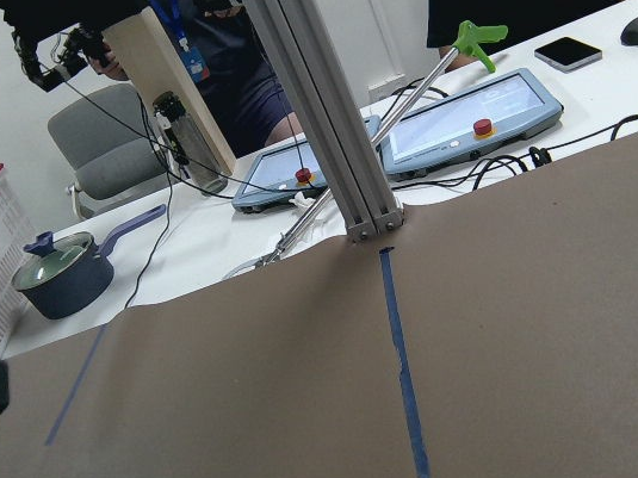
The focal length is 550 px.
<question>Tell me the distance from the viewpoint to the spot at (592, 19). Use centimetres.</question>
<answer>about 115.5 centimetres</answer>
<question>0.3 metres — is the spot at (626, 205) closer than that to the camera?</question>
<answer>no</answer>
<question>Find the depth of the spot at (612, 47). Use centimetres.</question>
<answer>about 101.2 centimetres</answer>
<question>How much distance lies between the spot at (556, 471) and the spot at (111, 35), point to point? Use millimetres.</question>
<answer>about 1130 millimetres</answer>
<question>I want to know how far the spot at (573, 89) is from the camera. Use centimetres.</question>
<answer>about 94.6 centimetres</answer>
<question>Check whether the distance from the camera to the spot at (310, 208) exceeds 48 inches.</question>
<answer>no</answer>
